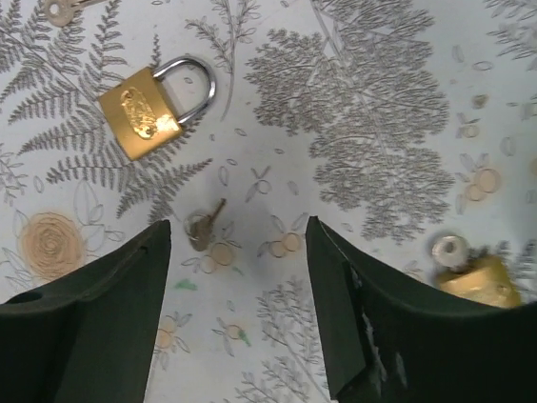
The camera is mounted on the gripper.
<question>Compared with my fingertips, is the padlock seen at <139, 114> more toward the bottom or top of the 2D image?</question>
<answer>Top.</answer>
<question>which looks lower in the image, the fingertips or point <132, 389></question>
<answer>Point <132, 389>.</answer>
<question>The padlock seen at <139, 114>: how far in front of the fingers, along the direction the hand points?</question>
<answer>60 mm.</answer>
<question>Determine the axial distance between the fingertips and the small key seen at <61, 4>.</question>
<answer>113 mm.</answer>
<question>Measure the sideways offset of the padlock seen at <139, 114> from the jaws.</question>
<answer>Left by 49 mm.</answer>
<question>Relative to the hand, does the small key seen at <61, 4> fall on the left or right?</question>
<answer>Left.</answer>
